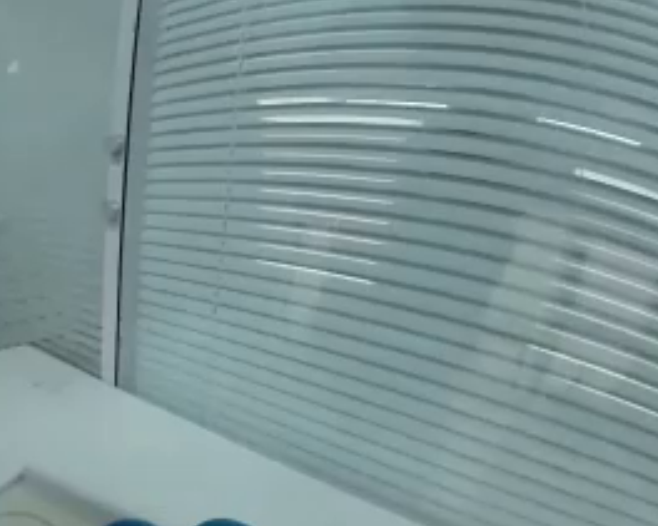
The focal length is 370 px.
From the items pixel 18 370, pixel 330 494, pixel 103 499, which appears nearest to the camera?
pixel 103 499

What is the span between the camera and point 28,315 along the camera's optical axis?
0.608 meters

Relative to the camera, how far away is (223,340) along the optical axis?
0.509 metres

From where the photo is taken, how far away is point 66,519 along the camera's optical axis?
0.169 metres

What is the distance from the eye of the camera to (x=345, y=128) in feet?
1.474

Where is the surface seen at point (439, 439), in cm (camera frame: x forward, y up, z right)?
(43.3, -19.6, 14.1)

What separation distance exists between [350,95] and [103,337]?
1.644 feet

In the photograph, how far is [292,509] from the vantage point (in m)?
0.365

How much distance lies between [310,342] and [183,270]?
21.0 cm

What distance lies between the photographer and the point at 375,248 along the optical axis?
44.9 cm

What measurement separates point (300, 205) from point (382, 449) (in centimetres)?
31.3

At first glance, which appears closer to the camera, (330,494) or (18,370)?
(330,494)

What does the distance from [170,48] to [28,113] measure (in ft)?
1.130

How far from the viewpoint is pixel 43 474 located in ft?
0.896

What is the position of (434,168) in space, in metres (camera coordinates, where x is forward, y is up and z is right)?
(0.425, 0.098, 0.111)

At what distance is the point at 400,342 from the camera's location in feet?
1.464

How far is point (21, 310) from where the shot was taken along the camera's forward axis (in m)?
0.616

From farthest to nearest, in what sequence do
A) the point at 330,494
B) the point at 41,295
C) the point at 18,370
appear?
the point at 41,295 > the point at 18,370 > the point at 330,494

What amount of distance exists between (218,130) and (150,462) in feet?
1.422

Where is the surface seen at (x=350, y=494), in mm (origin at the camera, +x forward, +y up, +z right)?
(421, -274, 44)

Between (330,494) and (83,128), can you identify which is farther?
(83,128)

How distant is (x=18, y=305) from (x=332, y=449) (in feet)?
2.292

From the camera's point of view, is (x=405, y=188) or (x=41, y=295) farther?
(x=41, y=295)
